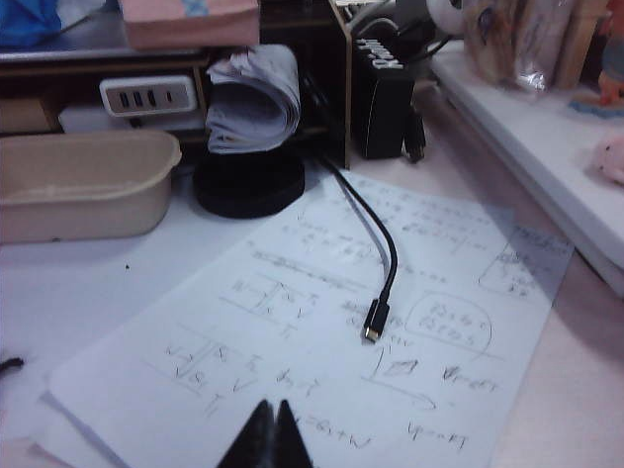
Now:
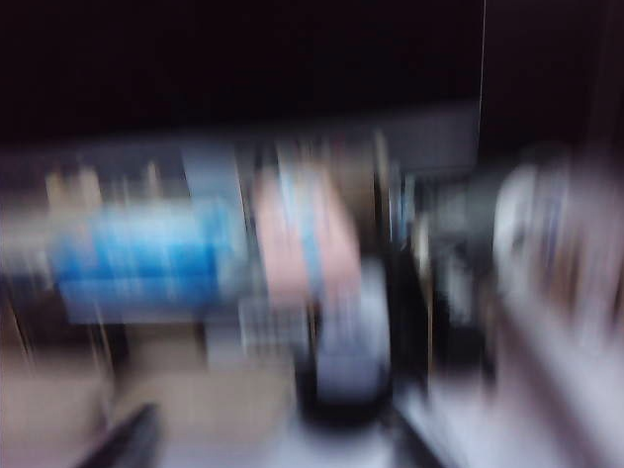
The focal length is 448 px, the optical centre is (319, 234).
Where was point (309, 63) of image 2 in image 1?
out of view
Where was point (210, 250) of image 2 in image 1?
out of view
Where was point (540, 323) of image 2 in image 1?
[469, 76]
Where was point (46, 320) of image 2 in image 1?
out of view
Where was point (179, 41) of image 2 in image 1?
out of view
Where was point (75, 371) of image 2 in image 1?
out of view
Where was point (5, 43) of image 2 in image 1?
out of view
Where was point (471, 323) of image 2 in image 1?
[393, 70]
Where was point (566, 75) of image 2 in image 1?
out of view
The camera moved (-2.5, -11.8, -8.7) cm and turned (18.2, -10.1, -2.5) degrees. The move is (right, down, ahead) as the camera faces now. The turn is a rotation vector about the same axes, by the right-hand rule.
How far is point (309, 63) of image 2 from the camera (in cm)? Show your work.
Same point in image 1: out of view, so can't triangulate
Depth ≈ 47.3 cm
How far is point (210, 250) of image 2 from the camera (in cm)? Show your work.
Same point in image 1: out of view, so can't triangulate
Depth ≈ 56.9 cm
